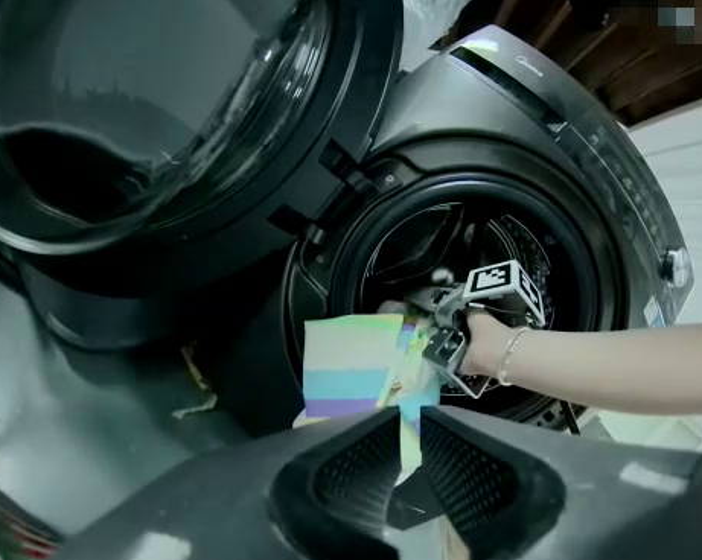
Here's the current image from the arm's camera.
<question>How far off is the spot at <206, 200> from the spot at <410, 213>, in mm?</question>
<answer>221 millimeters</answer>
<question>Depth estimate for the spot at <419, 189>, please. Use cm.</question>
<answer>26.6 centimeters</answer>
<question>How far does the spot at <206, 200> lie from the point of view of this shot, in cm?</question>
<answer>19.7 centimeters</answer>
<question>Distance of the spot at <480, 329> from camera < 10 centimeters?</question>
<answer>no</answer>
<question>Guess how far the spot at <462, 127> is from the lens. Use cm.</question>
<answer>22.8 centimeters</answer>
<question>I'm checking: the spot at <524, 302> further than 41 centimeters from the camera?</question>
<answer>no</answer>
